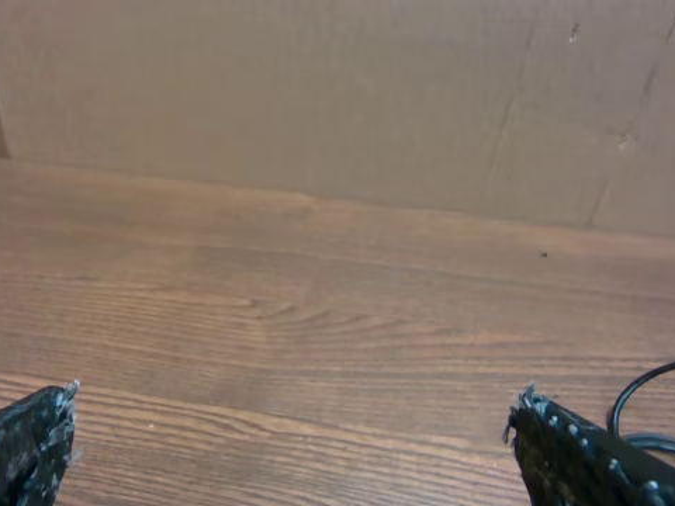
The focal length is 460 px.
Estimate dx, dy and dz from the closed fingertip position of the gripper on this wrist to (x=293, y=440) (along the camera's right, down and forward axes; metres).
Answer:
(-0.020, 0.085, 0.192)

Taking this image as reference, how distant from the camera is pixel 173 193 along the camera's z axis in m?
0.591

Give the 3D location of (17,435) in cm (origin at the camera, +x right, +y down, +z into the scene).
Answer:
(-5.4, 3.1, 7.3)

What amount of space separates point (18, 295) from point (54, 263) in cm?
5.5

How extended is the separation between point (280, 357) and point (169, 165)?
39.7 cm

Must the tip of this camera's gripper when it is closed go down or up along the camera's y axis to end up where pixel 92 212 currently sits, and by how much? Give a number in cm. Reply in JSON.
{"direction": "up", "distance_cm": 8.1}

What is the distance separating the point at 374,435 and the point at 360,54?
43.7 centimetres

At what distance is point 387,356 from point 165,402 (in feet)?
0.558

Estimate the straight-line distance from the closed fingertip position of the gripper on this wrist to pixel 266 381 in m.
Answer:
0.242

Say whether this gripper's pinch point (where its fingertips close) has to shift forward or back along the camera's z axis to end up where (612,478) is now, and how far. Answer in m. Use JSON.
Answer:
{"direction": "back", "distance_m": 0.025}

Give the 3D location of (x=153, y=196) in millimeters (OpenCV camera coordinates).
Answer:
(-239, -74, 576)

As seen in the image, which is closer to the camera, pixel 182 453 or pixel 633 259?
pixel 182 453

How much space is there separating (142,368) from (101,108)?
433mm

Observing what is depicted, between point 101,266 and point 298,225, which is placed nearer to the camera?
point 101,266

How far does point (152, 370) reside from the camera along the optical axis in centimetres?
32.0

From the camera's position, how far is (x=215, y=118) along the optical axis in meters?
0.595

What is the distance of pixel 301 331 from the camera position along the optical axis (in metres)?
0.379

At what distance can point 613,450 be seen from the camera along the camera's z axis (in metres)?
0.071

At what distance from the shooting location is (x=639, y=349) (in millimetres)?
412

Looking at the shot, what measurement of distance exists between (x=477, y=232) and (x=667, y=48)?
0.928 ft

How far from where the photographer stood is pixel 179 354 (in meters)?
0.336

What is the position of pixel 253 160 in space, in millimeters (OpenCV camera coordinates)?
(-116, -126, 619)

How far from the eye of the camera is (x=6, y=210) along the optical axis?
0.499 m

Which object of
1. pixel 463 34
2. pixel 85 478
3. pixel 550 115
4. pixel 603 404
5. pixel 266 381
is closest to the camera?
pixel 85 478

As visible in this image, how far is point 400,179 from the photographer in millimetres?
620

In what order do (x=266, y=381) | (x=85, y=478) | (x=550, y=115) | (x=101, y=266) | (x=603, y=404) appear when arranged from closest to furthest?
(x=85, y=478)
(x=266, y=381)
(x=603, y=404)
(x=101, y=266)
(x=550, y=115)

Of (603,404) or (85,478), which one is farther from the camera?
(603,404)
